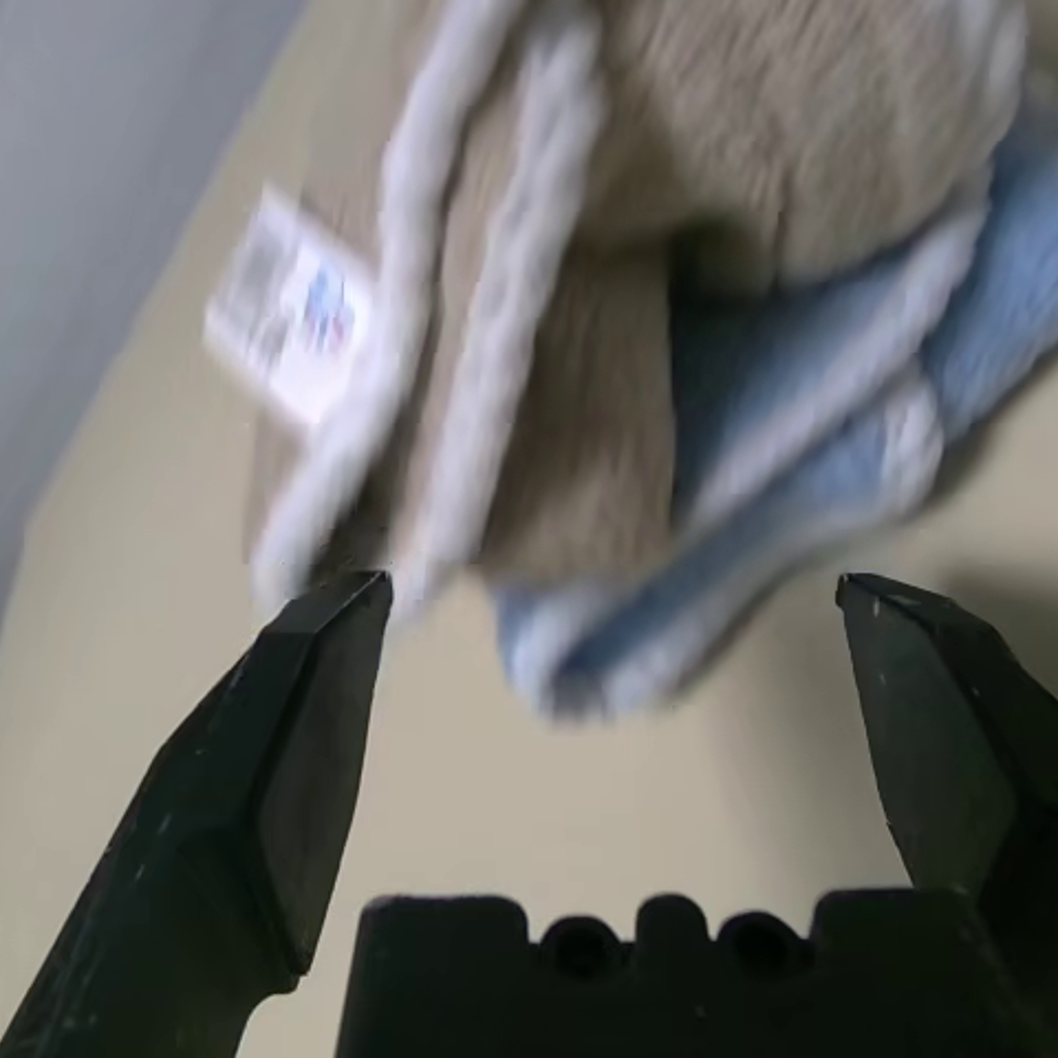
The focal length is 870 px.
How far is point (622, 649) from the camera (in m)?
0.195
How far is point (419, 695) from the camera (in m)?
0.290
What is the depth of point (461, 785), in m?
0.256
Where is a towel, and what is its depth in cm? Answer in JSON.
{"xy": [803, 430], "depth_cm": 15.6}
